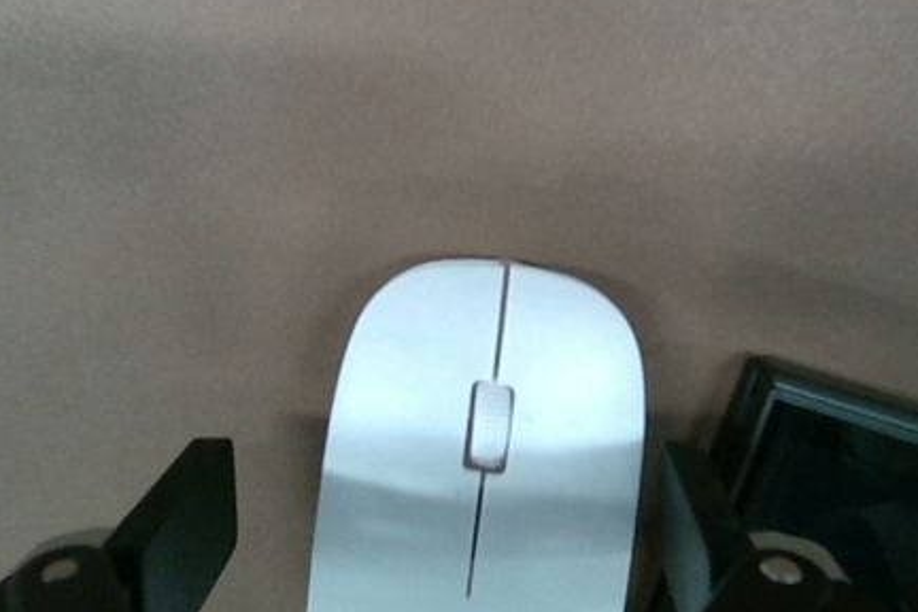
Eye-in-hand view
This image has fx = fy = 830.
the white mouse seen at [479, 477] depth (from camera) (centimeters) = 13.8
